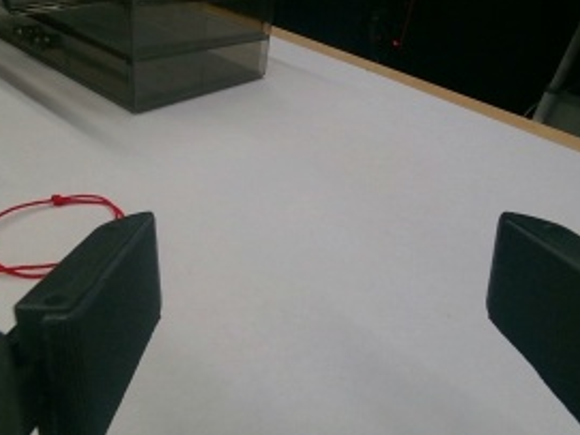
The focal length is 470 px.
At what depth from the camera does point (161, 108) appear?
31.8 centimetres

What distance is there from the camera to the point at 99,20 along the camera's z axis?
0.287 m

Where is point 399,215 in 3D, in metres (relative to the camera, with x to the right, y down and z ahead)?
(0.058, -0.001, 0.251)

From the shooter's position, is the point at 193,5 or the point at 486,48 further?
the point at 486,48

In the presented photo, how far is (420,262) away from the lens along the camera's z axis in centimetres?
22.0

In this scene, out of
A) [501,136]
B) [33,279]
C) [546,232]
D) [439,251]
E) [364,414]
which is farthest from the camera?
[501,136]

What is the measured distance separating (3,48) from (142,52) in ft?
0.541

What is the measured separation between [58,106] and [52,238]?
14.1 centimetres

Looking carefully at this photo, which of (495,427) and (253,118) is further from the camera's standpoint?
(253,118)

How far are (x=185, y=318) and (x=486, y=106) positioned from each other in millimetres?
413

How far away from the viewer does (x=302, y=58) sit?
0.462 metres

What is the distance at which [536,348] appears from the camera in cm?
8.7

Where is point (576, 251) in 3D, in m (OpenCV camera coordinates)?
(0.050, 0.006, 0.081)

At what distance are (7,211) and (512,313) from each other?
0.658ft

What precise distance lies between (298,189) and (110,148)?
110 mm

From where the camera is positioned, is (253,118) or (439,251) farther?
(253,118)

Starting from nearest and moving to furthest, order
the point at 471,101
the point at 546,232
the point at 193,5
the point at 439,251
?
the point at 546,232, the point at 439,251, the point at 193,5, the point at 471,101

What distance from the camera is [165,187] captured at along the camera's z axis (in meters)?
0.239

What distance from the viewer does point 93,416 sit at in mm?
67

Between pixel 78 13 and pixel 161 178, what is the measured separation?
142mm

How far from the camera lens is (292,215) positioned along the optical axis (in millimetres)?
236

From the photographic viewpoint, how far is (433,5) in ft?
6.034

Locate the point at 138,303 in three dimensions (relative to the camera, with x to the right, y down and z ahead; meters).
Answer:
(-0.028, 0.016, 0.085)
